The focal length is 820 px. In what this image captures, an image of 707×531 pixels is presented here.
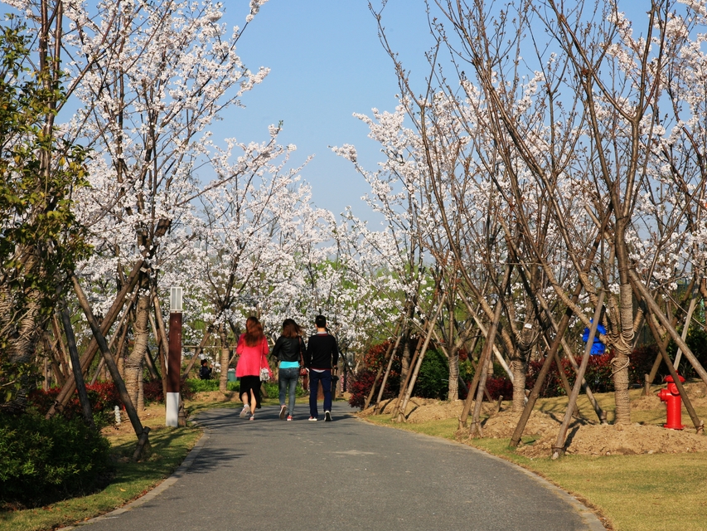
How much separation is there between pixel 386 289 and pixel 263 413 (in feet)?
17.5

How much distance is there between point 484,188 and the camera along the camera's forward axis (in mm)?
17378

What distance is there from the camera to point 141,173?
13.3 m

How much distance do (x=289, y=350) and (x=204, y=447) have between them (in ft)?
14.9

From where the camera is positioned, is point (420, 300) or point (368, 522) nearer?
point (368, 522)

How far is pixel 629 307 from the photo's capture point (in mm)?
11407

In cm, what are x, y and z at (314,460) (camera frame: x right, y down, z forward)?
(-52, 259, 1091)

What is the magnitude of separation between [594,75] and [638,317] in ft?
17.9

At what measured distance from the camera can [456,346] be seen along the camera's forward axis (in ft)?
60.3

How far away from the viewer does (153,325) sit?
2311 centimetres

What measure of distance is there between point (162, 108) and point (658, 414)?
10.7 meters

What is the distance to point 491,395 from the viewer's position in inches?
808

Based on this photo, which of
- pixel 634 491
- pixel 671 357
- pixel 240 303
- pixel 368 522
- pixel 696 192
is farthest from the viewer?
pixel 240 303

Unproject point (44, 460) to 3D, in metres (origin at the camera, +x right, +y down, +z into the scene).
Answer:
(-2.92, 1.84, 7.80)

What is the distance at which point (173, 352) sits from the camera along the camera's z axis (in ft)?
47.1

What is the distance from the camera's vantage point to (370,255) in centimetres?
2499

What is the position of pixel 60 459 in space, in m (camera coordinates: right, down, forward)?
(-2.85, 1.89, 8.06)

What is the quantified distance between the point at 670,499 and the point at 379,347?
13.0m

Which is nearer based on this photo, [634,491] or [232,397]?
[634,491]

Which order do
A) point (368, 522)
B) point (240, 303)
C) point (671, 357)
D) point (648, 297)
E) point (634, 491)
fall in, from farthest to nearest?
point (240, 303) > point (671, 357) > point (648, 297) > point (634, 491) > point (368, 522)

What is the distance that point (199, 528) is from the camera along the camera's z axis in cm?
690

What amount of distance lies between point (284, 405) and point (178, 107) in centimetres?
682

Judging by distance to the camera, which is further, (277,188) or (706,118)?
(277,188)
